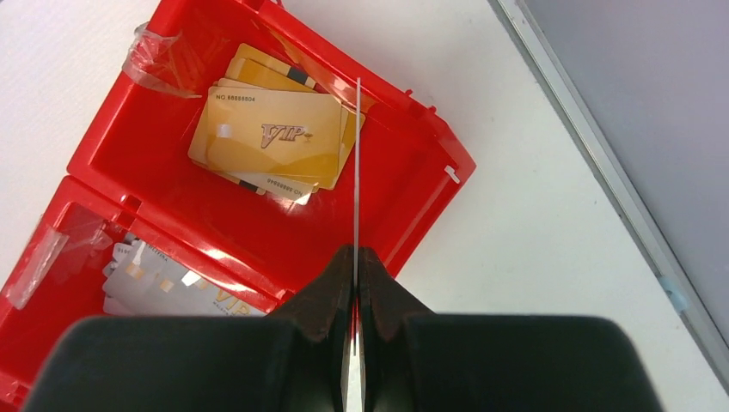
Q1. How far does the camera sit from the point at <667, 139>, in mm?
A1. 222

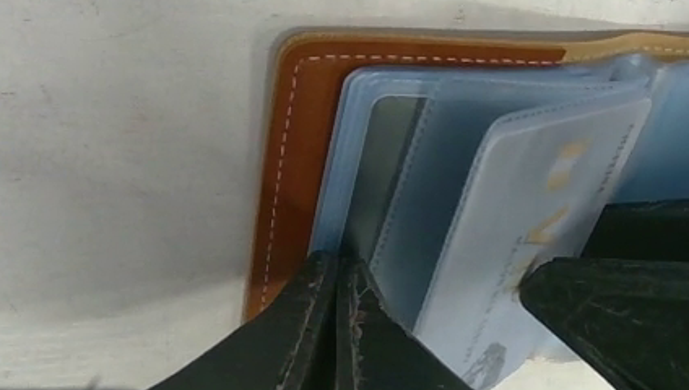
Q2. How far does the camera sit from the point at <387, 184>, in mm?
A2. 142

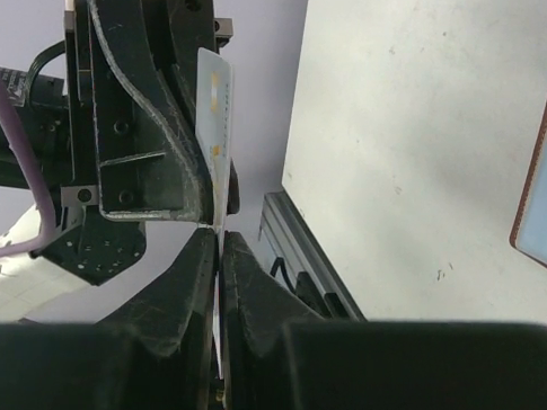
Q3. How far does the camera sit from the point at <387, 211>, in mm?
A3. 444

